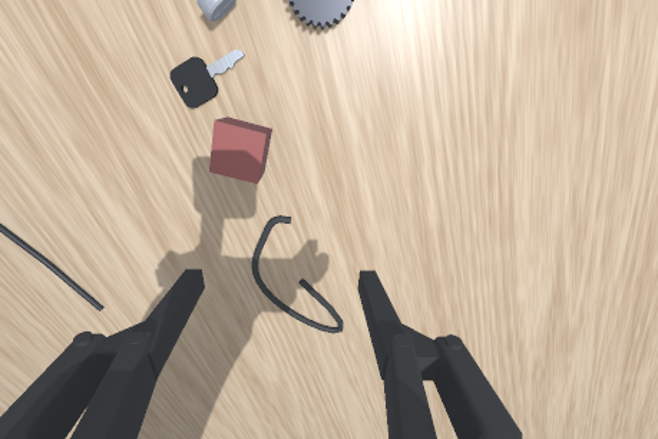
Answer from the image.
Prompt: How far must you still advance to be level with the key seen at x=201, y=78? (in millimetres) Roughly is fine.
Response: Looks like 89mm.

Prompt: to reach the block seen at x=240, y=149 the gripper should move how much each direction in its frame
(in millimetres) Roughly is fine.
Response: I'd say 26mm to the left, 42mm up and 64mm forward.

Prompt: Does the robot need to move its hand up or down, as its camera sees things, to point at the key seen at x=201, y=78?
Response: Go up to aim at the key seen at x=201, y=78.

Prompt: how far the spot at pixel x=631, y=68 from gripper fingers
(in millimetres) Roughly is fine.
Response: 229mm.

